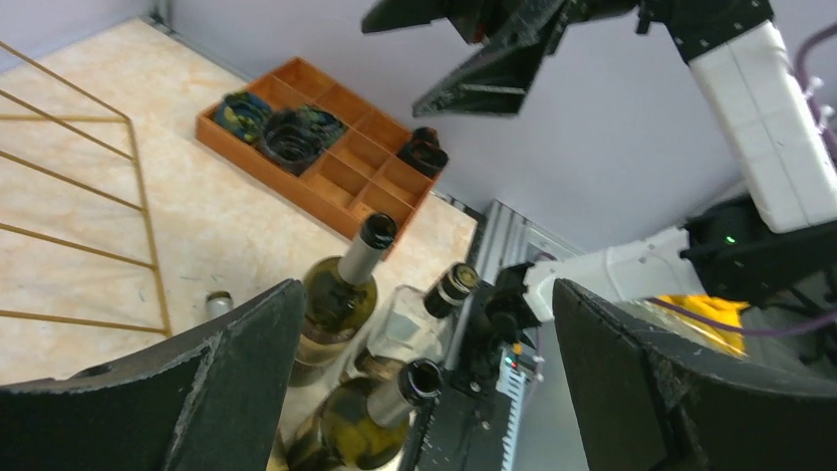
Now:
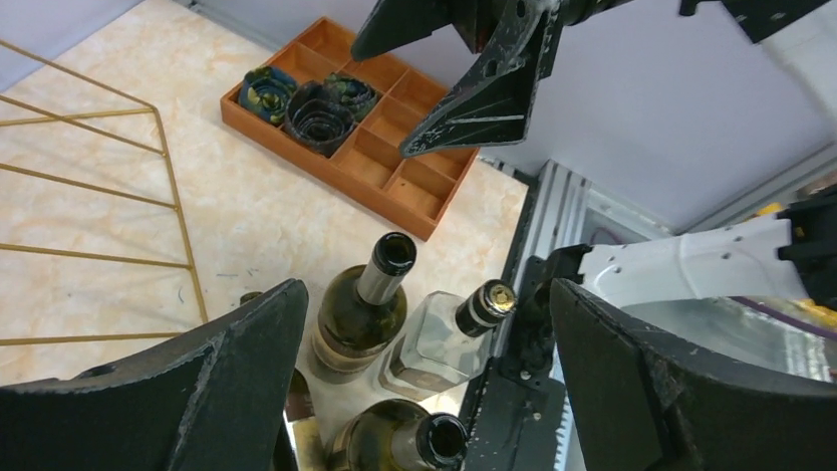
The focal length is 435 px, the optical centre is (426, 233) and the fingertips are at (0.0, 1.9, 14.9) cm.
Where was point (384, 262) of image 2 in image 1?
[370, 236]
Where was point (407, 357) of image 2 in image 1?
[375, 343]
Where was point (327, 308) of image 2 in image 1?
[307, 295]
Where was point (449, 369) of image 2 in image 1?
[413, 353]
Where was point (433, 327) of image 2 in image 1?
[400, 316]
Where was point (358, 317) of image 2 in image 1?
[334, 301]
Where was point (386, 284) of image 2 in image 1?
[368, 261]
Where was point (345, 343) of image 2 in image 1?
[319, 327]
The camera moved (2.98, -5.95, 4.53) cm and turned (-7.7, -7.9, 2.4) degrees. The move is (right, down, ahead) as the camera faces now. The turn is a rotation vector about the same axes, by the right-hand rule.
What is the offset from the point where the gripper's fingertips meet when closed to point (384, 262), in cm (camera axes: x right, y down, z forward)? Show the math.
Same point in image 1: (370, 236)
Lens distortion: small
With the camera's turn undone = (370, 236) rotated by (7.7, 7.9, -2.4) degrees = (429, 178)
Disparity in y = 178 - 262 = -84 px
Pixels from centre = 178 - 233 = -55 px
Depth = (focal length * move down - pixels from centre * move ahead) / disparity = (435 * (-5.95) - (-55) * 4.53) / (-84) = (-2588.25 - (-249.15)) / (-84) = -2339.1 / (-84) = 27.8 cm
Right of the camera = (x - centre x) * depth / focal length = (384 - 426) * 27.8 / 435 = -2.7 cm
Down from the camera = (y - centre y) * depth / focal length = (262 - 233) * 27.8 / 435 = 1.9 cm
Offset = (right, down, depth) - fingertips = (-2.7, 1.9, 27.8) - (0.0, 1.9, 14.9) = (-2.7, 0.0, 12.9) cm
Between the fingers? no
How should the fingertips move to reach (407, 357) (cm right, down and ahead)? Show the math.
Same point in image 1: (375, 343)
Lens distortion: small
With the camera's turn undone = (375, 343) rotated by (7.7, 7.9, -2.4) degrees = (439, 283)
Disparity in y = 283 - 357 = -74 px
Pixels from centre = 283 - 233 = 50 px
Depth = (focal length * move down - pixels from centre * move ahead) / disparity = (435 * (-5.95) - 50 * 4.53) / (-74) = (-2588.25 - 226.5) / (-74) = -2814.75 / (-74) = 38.0 cm
Right of the camera = (x - centre x) * depth / focal length = (407 - 426) * 38.0 / 435 = -1.7 cm
Down from the camera = (y - centre y) * depth / focal length = (357 - 233) * 38.0 / 435 = 10.8 cm
Offset = (right, down, depth) - fingertips = (-1.7, 10.8, 38.0) - (0.0, 1.9, 14.9) = (-1.7, 8.9, 23.1) cm
Between the fingers? no
